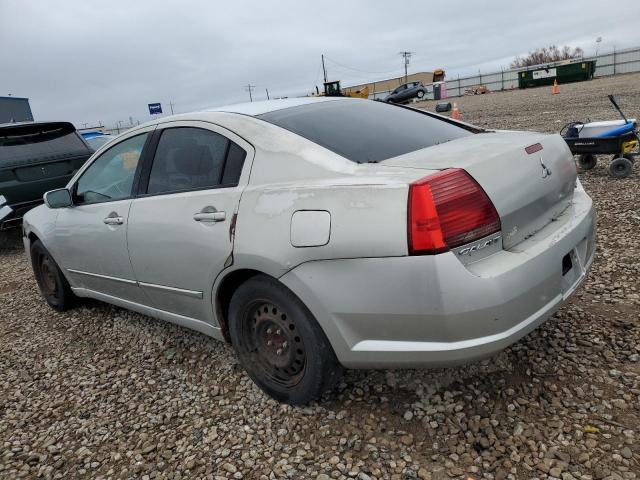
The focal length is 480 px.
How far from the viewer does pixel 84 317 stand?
13.6ft

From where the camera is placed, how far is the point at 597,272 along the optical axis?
141 inches

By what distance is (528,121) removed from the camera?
13516mm

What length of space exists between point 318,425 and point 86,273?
2272mm

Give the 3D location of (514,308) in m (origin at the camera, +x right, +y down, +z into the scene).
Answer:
(0.77, 0.27, 1.91)

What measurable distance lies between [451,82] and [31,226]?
47.6m

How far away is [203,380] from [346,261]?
1.45m

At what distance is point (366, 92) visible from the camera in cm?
3747

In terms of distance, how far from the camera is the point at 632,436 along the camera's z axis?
2.00m

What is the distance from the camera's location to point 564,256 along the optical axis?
216cm

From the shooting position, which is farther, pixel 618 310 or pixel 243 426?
pixel 618 310

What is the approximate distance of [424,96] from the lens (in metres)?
41.7

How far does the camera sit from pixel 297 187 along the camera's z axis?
2.16 metres

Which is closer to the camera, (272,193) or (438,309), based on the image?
(438,309)

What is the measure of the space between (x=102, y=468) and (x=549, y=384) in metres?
2.22

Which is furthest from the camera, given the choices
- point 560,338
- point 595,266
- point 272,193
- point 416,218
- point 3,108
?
point 3,108

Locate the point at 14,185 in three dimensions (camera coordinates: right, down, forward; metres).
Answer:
(-4.03, -0.72, 6.33)

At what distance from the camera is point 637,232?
4316 millimetres

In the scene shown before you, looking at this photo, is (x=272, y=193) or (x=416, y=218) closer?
(x=416, y=218)

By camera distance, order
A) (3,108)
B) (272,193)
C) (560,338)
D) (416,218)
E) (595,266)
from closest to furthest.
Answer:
(416,218), (272,193), (560,338), (595,266), (3,108)

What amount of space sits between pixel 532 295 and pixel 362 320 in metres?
0.70

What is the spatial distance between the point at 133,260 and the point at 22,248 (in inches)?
212

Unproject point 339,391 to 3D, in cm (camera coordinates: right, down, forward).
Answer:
(10, 81, 257)
